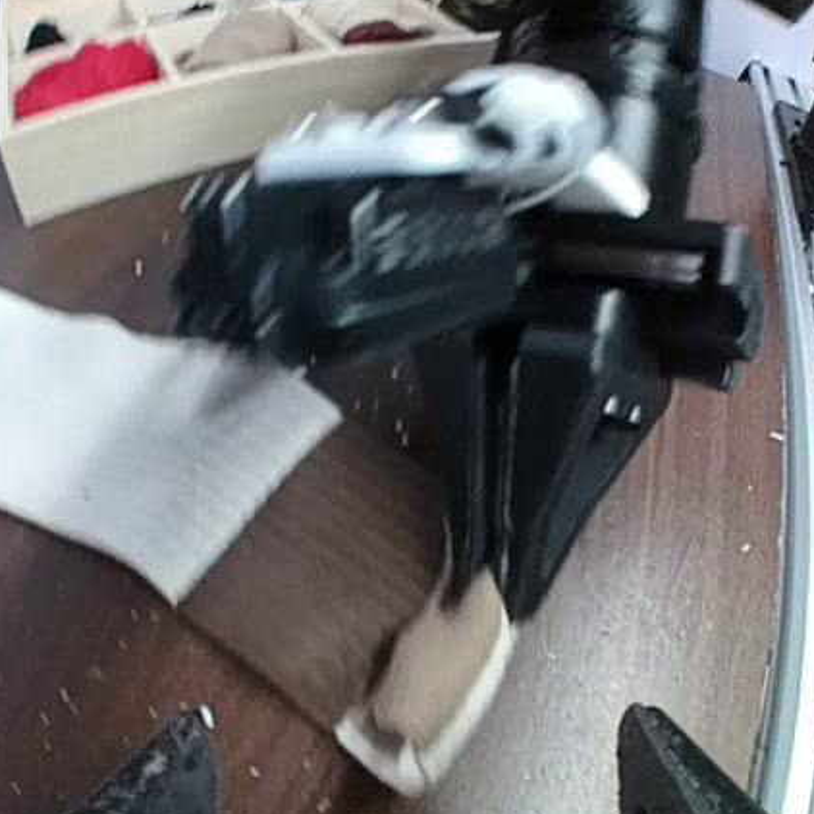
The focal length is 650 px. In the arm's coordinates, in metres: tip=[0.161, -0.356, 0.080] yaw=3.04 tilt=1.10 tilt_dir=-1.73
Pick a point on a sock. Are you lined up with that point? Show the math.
Sock: pixel (137, 446)
Spot straight below the gripper: (391, 779)
Offset right in the image ≈ -0.083 m
Offset up in the image ≈ 0.095 m
Image right, in the arm's axes = (cos(yaw), sin(yaw)) = (cos(3.04), sin(3.04)) = (-0.995, 0.101)
Image up, in the arm's axes = (-sin(yaw), cos(yaw)) = (-0.101, -0.995)
Move = offset right × image right + offset up × image up = -0.083 × (-0.995, 0.101) + 0.095 × (-0.101, -0.995) = (0.073, -0.103) m
Target = tip + move = (0.161, -0.356) + (0.073, -0.103) = (0.234, -0.459) m
Length of the move = √(0.073² + (-0.103)²) = 0.126 m
Lined up (within 0.02 m)? 0.126 ≥ 0.02, so no
